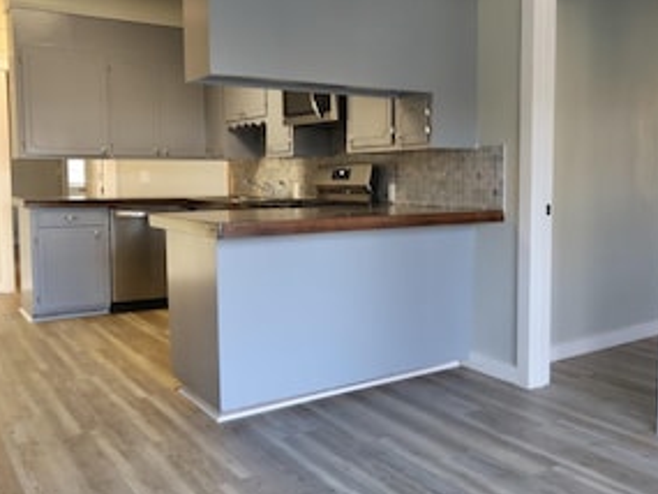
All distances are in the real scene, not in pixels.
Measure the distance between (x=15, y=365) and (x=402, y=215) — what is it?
8.10 ft

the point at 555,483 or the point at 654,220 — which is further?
the point at 654,220

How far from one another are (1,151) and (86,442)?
14.2 ft

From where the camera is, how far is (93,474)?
2728 millimetres

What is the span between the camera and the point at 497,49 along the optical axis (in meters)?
3.48

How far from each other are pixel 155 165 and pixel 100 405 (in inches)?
155

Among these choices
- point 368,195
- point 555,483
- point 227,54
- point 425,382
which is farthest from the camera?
point 368,195

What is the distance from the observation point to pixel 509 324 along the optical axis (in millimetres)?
3542

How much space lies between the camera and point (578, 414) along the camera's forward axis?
302cm

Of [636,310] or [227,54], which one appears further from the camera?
[636,310]

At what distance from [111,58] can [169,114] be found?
63 cm

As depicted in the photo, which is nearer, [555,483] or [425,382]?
[555,483]

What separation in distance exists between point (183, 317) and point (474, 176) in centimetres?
170

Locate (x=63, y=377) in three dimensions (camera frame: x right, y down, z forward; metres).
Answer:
(-1.39, 0.70, 4.03)

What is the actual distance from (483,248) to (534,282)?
0.41m

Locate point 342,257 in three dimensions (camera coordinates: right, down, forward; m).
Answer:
(0.09, 0.05, 3.37)

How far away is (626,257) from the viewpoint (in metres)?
4.11

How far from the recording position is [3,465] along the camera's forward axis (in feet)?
9.40

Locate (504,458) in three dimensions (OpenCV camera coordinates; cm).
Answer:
(70, 83, 262)

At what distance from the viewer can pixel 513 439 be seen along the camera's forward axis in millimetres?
2786

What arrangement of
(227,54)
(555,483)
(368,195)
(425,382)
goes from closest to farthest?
(555,483) < (227,54) < (425,382) < (368,195)

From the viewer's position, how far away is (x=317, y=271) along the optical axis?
10.9ft

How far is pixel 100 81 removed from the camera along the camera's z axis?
591cm
